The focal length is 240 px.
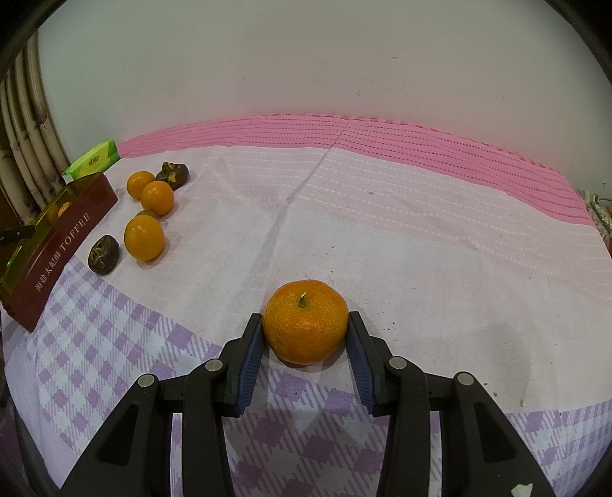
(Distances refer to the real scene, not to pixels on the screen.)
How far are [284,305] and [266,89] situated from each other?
0.473 metres

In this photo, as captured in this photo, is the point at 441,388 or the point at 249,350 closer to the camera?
the point at 441,388

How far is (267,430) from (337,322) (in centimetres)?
7.1

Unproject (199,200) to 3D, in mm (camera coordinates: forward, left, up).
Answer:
(241, 120, 66)

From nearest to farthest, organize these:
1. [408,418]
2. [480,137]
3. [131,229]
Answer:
[408,418], [131,229], [480,137]

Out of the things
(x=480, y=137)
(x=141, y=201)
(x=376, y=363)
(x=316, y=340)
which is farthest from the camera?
(x=480, y=137)

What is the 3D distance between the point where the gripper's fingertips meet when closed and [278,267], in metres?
0.053

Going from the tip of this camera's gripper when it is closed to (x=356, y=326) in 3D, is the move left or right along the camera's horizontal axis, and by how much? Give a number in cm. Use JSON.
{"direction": "right", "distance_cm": 2.3}

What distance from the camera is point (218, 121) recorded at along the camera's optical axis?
1.495ft

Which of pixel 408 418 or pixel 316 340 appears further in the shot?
pixel 316 340

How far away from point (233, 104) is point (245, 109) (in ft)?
0.113

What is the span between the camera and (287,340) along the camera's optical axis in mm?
103

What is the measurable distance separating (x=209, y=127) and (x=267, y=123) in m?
0.147

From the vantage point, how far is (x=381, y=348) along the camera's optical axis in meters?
0.088

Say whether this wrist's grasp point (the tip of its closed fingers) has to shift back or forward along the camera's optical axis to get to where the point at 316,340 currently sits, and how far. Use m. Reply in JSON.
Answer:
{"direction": "back", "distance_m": 0.028}

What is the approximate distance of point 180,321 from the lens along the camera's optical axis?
14.6cm

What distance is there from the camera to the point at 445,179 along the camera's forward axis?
242mm

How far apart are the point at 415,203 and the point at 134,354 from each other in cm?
27.7

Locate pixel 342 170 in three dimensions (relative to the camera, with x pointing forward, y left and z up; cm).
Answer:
(25.2, -4.2, 9.9)

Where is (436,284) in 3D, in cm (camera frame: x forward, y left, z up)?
(15.1, -9.4, -1.9)

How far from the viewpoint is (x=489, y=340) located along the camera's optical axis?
117 mm

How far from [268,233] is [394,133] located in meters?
0.289

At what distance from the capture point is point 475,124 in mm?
308

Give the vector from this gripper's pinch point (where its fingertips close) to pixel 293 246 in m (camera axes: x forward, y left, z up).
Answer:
(0.052, 0.010, 0.046)

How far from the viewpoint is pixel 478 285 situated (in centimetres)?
14.6

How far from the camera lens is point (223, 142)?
35.4 cm

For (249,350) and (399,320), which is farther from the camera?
(399,320)
